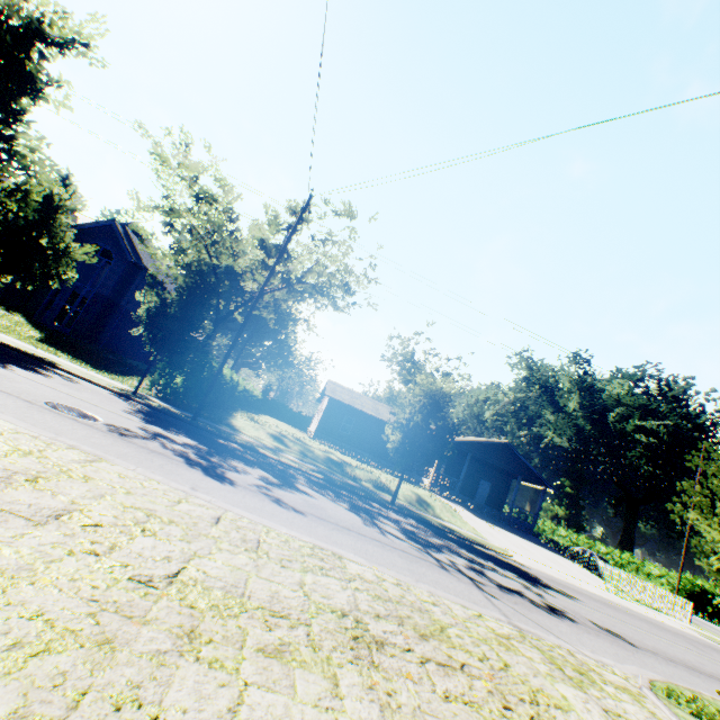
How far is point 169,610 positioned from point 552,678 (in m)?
4.92

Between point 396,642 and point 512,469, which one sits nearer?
point 396,642

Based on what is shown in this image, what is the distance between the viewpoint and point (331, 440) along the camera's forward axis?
111 ft

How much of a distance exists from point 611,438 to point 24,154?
264 ft

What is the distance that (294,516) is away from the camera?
23.9 ft

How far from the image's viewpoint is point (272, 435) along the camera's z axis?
2188cm

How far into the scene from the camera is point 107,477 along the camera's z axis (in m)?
5.01

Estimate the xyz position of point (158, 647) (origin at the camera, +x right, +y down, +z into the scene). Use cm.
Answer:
(-132, 188, 236)

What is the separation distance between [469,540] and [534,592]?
5.27 m

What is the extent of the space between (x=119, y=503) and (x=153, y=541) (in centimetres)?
88

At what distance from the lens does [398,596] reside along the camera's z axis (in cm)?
521

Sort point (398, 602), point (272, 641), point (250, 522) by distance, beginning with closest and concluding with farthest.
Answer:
point (272, 641) < point (398, 602) < point (250, 522)

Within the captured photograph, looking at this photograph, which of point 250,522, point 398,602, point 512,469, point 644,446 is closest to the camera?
point 398,602

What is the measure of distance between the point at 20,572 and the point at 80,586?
39 centimetres

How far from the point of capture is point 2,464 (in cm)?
402

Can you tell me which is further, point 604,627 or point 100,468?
point 604,627

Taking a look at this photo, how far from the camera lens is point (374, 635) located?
12.7ft

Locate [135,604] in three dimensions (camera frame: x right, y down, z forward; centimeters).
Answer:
(-170, 186, 273)

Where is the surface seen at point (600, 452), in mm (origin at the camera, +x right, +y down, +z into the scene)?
(43117, 16661, 64625)

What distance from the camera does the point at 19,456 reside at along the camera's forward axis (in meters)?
4.45

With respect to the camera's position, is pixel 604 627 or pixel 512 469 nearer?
pixel 604 627

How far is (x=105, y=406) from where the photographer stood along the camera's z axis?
10305 millimetres

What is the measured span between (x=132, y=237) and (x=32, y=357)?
17.5 meters
